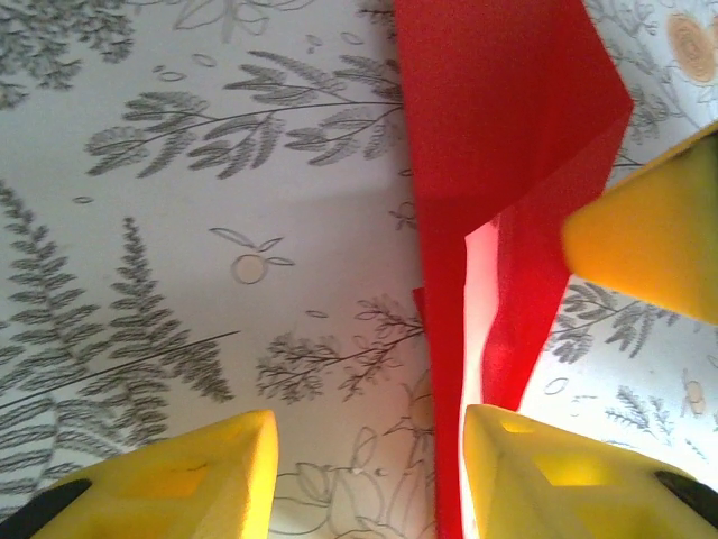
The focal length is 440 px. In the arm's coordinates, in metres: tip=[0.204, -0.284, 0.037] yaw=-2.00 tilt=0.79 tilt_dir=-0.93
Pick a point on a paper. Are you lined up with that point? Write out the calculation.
Paper: pixel (494, 135)
Spot straight below the gripper: (330, 419)
Gap right in the picture ≈ 0.058 m
Gap up in the picture ≈ 0.092 m
Picture right, in the arm's axes = (cos(yaw), sin(yaw)) = (cos(-2.00), sin(-2.00)) = (-0.416, -0.909)
Picture up, in the arm's axes = (-sin(yaw), cos(yaw)) = (0.909, -0.416)
Move = gap right × picture right + gap up × picture up = 0.058 × (-0.416, -0.909) + 0.092 × (0.909, -0.416) = (0.060, -0.091) m
Target = tip + move = (0.204, -0.284) + (0.060, -0.091) = (0.264, -0.375) m
Distance to move = √(0.060² + (-0.091)²) = 0.109 m
Lined up (within 0.02 m)? 0.109 ≥ 0.02, so no
